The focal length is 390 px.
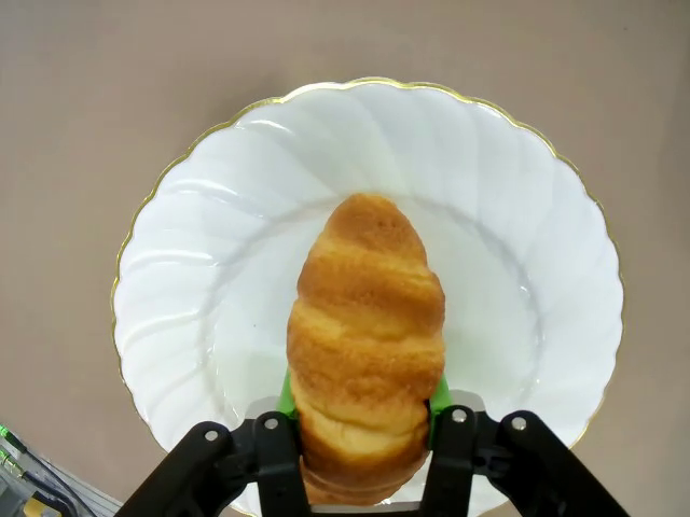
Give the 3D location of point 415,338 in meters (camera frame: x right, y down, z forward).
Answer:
(0.020, 0.021, 0.111)

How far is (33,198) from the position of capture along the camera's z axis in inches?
5.66

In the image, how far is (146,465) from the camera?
192 mm

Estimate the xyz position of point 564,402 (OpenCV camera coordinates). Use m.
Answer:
(0.101, 0.063, 0.152)

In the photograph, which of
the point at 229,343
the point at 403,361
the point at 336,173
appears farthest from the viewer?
the point at 229,343

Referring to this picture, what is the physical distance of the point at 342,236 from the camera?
0.114 meters

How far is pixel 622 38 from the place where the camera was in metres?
0.114

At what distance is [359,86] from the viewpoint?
11.6 centimetres

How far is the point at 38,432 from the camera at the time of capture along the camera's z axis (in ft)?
0.638

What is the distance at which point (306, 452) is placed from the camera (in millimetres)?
110

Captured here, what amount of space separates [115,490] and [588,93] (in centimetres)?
35.3

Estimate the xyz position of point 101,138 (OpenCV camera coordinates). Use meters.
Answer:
(-0.103, -0.054, 0.135)

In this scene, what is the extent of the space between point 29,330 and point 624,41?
33.2cm

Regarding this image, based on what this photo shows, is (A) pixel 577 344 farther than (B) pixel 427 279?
Yes

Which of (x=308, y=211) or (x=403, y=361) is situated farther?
(x=308, y=211)

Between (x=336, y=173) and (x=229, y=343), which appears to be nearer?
(x=336, y=173)

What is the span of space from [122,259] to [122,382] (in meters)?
0.078

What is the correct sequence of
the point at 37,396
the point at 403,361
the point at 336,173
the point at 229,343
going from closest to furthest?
the point at 403,361
the point at 336,173
the point at 229,343
the point at 37,396

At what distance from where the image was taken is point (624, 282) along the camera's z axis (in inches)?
5.80

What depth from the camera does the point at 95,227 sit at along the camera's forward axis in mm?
147

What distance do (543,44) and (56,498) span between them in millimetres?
735

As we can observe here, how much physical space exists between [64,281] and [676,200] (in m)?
0.299

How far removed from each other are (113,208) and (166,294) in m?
0.045
